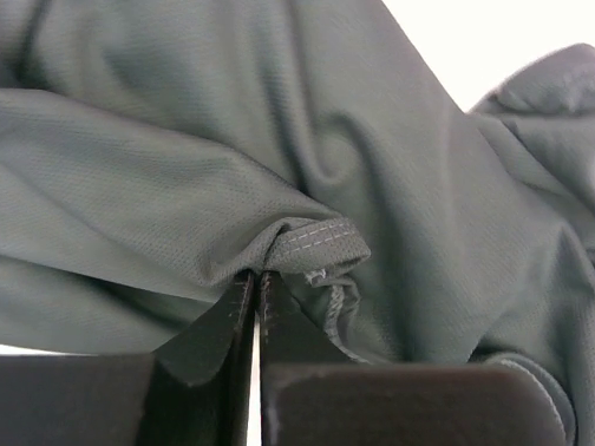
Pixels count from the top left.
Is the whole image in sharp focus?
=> No, parts of the image look soft and slightly blurry.
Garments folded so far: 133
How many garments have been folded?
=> So far, 133 garments have been folded.
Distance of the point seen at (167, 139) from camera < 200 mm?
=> yes
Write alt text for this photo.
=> A close-up of a dark gripper pinching a crumpled piece of fabric on a white surface.
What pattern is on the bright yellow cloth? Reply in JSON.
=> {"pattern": "none, it is plain", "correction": "the cloth is grey-green, not bright yellow"}
